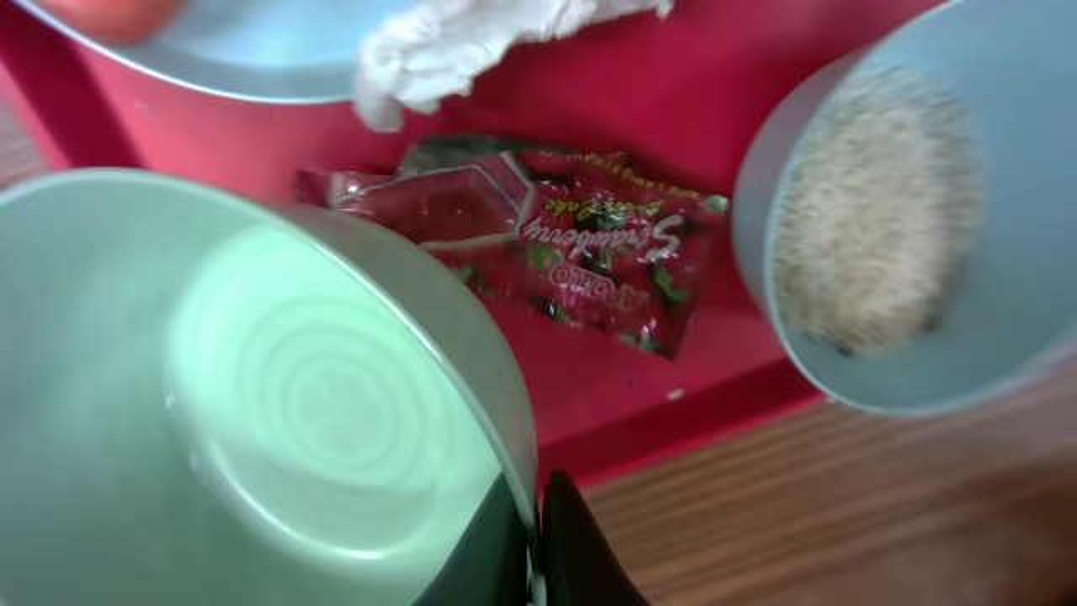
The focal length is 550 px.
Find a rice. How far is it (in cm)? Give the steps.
Pixel: (884, 192)
Edge pixels: (827, 341), (931, 82)
Size in pixels = sqrt((931 - 827)^2 + (341 - 82)^2) = 279 px
Physical size: about 9.1 cm
Distance from the camera = focal length * physical size / size in pixels = 550 * 9.1 / 279 = 17.9 cm
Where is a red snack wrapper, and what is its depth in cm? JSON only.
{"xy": [569, 236], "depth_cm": 18.3}
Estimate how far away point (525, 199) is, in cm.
17.6
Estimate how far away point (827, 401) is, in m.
0.23
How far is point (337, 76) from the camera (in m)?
0.15
